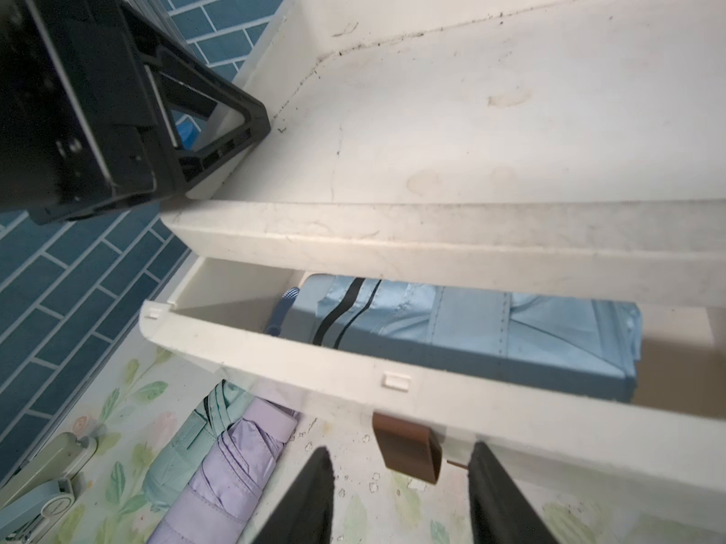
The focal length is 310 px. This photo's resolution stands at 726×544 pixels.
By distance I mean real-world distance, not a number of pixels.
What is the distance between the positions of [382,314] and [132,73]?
12.1 cm

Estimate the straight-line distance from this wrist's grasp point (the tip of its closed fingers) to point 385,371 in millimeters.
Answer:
24

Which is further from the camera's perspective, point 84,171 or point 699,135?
point 84,171

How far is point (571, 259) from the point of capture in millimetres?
73

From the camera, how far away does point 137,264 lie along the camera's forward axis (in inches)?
24.32

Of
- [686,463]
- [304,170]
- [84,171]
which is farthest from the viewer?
[304,170]

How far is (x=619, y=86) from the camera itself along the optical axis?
11.6 cm

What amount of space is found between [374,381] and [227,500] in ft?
0.94

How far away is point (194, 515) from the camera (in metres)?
0.28

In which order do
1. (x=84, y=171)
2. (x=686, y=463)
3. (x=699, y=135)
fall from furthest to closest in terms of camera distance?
(x=84, y=171), (x=699, y=135), (x=686, y=463)

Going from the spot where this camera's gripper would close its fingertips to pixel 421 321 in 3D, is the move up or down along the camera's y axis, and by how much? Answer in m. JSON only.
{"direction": "up", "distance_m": 0.035}

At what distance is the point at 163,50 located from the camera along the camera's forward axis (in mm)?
132

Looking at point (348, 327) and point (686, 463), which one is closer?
point (686, 463)

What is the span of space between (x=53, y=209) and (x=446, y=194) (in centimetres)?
15.6

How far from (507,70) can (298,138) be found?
114 mm

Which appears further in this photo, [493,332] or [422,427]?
[493,332]

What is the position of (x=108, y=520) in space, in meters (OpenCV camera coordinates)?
(-0.282, 0.259, 0.362)

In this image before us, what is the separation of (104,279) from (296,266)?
0.61 metres

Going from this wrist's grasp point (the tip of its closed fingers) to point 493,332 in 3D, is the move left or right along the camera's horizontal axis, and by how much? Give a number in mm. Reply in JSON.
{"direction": "right", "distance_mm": 39}

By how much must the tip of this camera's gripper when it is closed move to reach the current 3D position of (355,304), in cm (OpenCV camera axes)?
(-1.3, -3.9, 4.6)

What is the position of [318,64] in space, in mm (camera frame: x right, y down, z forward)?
(-31, -141, 231)

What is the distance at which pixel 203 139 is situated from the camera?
0.550ft

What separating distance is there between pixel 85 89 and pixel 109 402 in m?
0.50

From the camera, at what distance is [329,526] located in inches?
3.68

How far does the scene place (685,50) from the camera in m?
0.12

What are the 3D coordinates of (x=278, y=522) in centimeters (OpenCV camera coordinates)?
(-1.8, 5.0, 6.6)

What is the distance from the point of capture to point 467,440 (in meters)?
0.09
